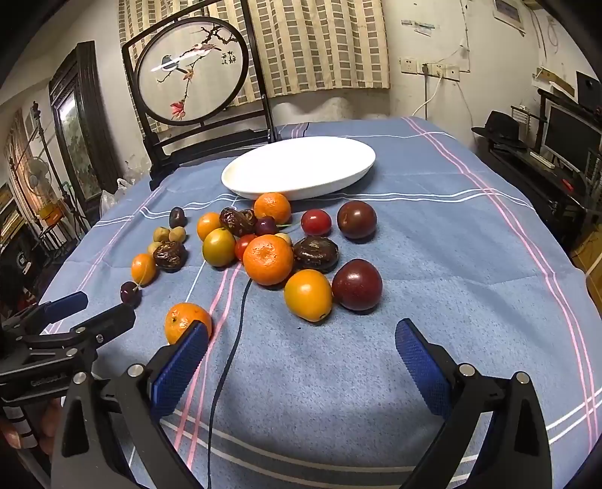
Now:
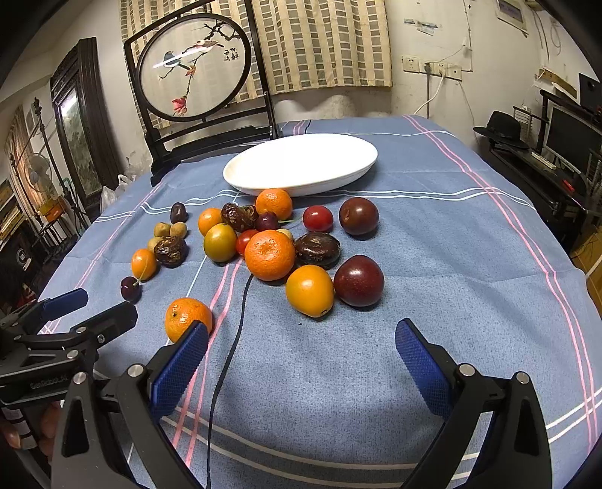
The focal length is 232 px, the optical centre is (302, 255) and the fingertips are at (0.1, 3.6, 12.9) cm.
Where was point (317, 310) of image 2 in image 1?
[315, 314]
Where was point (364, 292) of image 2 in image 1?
[363, 296]
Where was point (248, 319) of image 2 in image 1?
[247, 324]
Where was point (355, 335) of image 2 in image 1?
[354, 339]
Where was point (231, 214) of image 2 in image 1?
[229, 219]
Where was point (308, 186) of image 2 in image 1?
[306, 190]
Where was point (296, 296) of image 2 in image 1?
[295, 301]
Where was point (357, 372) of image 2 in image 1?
[356, 376]
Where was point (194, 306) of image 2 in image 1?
[193, 310]
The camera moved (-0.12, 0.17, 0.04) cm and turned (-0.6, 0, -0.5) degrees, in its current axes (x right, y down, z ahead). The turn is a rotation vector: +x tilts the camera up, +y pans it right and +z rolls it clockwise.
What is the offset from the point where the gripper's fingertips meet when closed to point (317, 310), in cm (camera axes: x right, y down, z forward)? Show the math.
In image 1: (315, 314)
Lens distortion: small
With the camera's turn undone = (315, 314) rotated by (0.6, 0, 0.5) degrees = (314, 312)
Parallax in x = 314 - 317 = -3 px, too small to triangulate
Depth by eye ≈ 16.4 cm
Right of the camera = (x - centre x) * depth / focal length = (317 - 302) * 16.4 / 232 = 1.1 cm
Down from the camera = (y - centre y) * depth / focal length = (310 - 255) * 16.4 / 232 = 3.9 cm
From the fingertips = (right, down, depth) - fingertips = (1.1, 3.9, 16.4) - (0.1, 3.6, 12.9) = (1.0, 0.3, 3.5) cm
Is that point where the fingertips would close? no
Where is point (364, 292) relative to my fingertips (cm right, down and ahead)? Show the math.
In image 1: (363, 296)
Lens distortion: small
With the camera's turn undone = (363, 296) rotated by (0.6, 0, 0.5) degrees = (363, 294)
Parallax in y = 294 - 292 = 2 px, too small to triangulate
Depth by eye ≈ 16.1 cm
Right of the camera ≈ 4.5 cm
Down from the camera ≈ 2.6 cm
From the fingertips = (right, down, depth) - fingertips = (4.5, 2.6, 16.1) - (0.1, 3.6, 12.9) = (4.4, -1.0, 3.2) cm
Is that point where the fingertips would close? no
